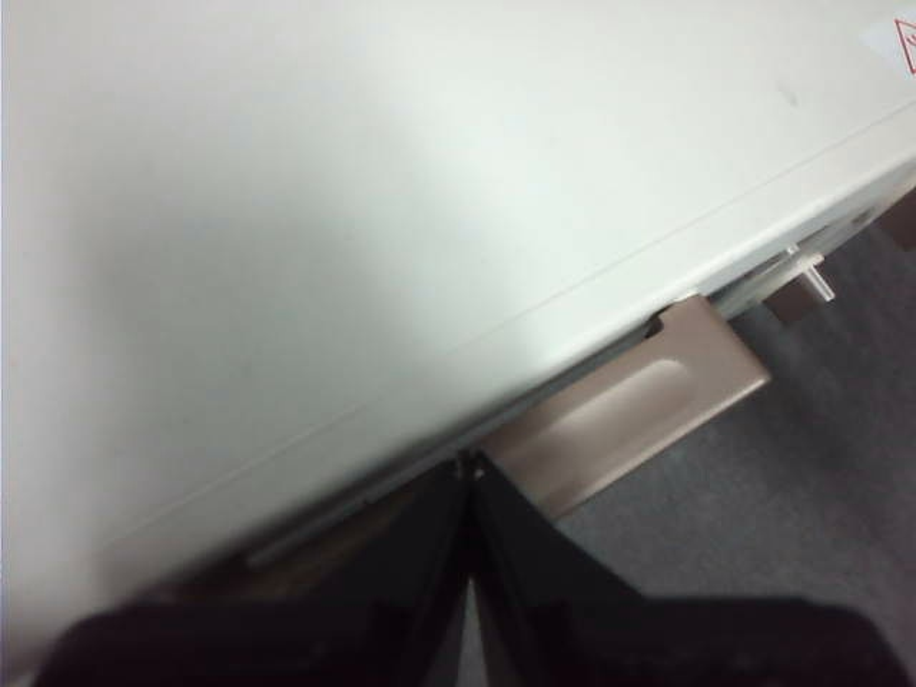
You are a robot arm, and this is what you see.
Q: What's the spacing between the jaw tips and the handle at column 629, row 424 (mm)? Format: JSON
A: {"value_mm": 42}
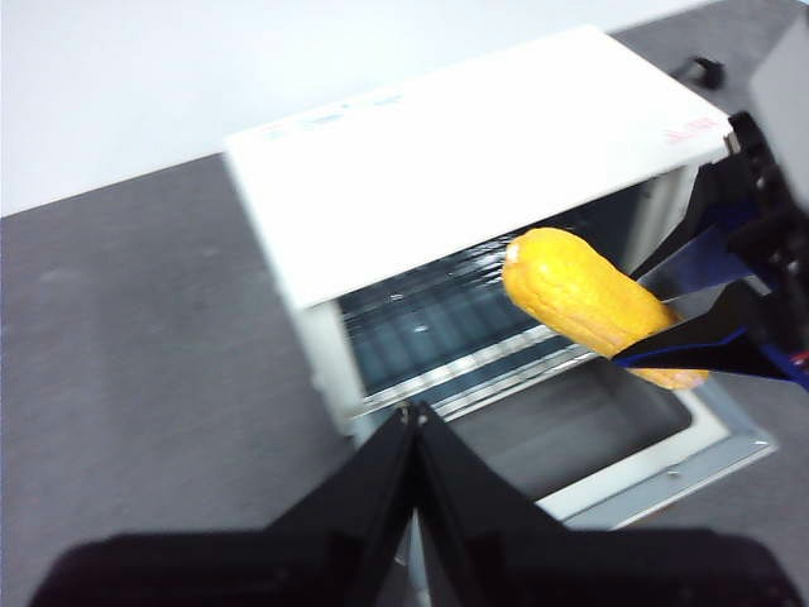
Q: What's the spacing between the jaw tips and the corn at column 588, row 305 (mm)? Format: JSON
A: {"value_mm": 191}
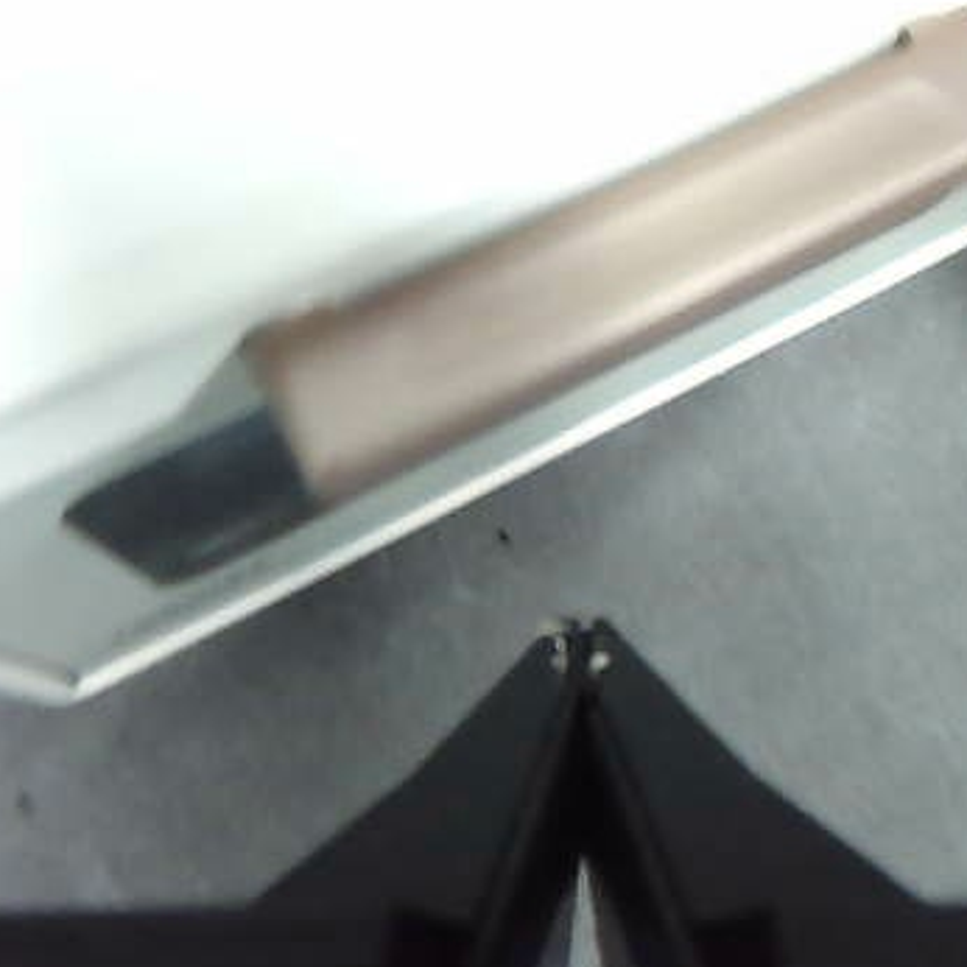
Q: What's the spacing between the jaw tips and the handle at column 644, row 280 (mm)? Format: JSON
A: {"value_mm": 86}
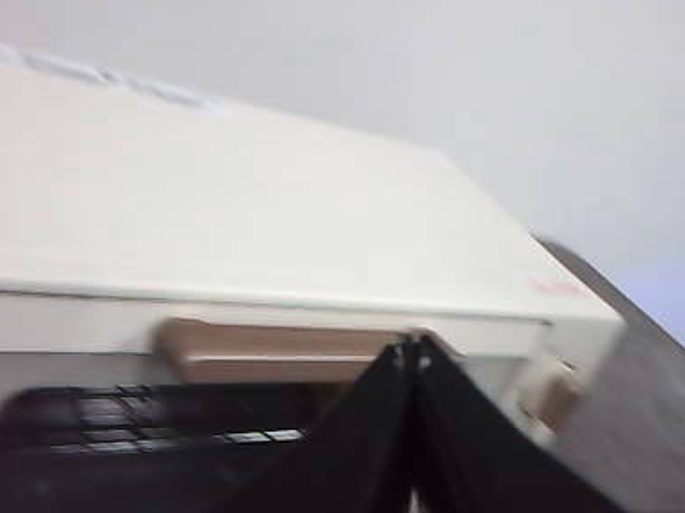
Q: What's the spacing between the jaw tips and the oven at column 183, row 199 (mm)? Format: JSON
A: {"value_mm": 244}
